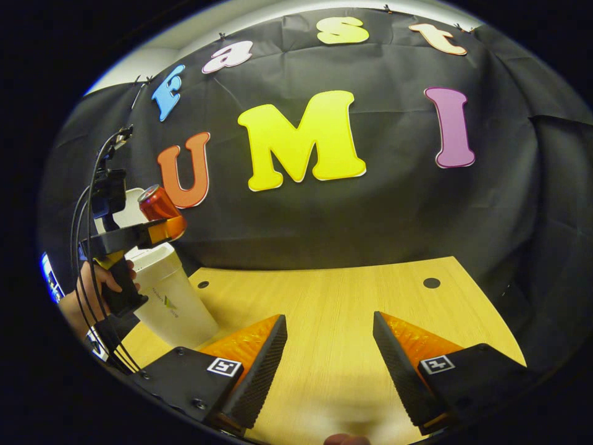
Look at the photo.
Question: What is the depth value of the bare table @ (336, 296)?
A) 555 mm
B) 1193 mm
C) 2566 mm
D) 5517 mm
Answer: A

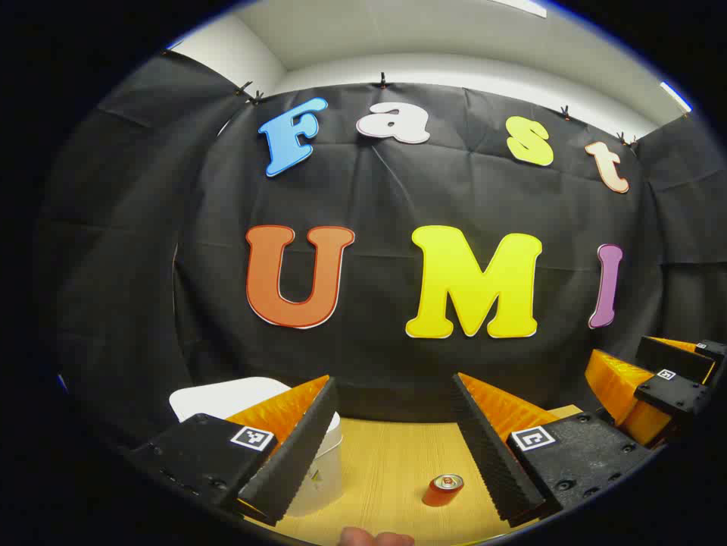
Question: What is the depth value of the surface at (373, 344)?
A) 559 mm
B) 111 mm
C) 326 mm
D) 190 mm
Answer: A

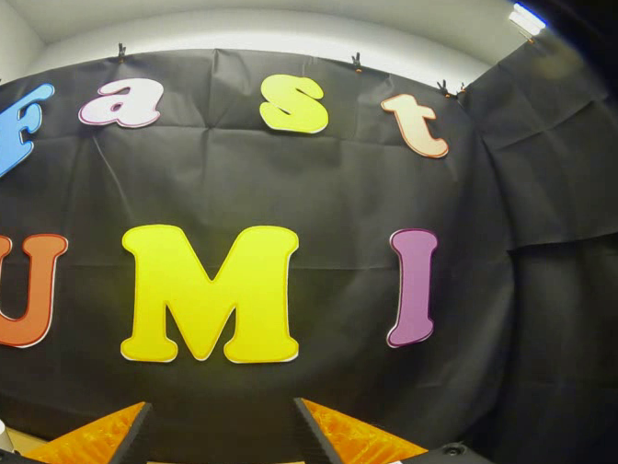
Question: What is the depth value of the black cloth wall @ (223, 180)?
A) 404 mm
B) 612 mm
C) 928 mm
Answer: B

